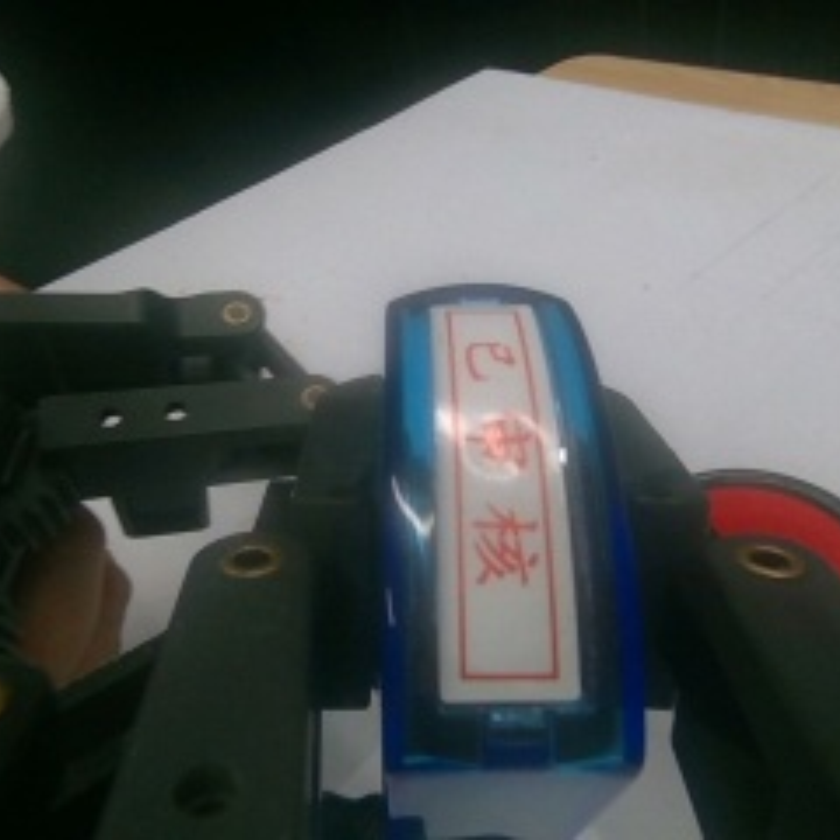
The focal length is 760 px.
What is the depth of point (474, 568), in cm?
7.6
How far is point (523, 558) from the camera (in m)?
0.076
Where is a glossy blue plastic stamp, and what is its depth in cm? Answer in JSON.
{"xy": [512, 733], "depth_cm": 7.2}
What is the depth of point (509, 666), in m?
0.073
